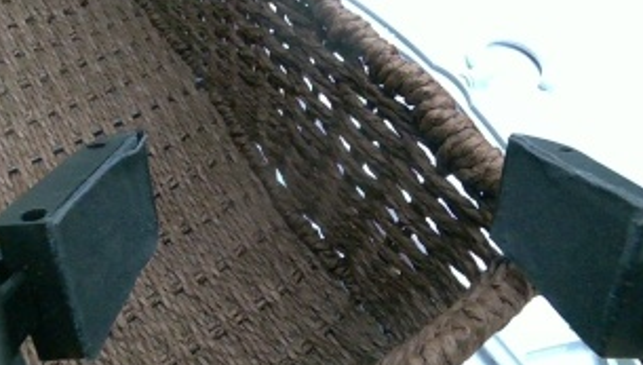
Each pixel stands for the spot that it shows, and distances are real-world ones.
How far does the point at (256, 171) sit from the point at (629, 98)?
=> 0.267 m.
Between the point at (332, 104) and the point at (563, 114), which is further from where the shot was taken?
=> The point at (563, 114).
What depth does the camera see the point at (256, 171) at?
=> 0.239 m.
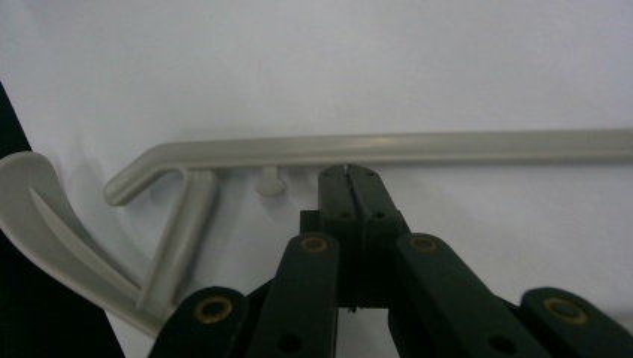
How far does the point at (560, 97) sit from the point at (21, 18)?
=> 0.226 m.
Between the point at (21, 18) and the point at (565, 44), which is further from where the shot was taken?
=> The point at (21, 18).
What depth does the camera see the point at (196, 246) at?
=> 0.120 m.
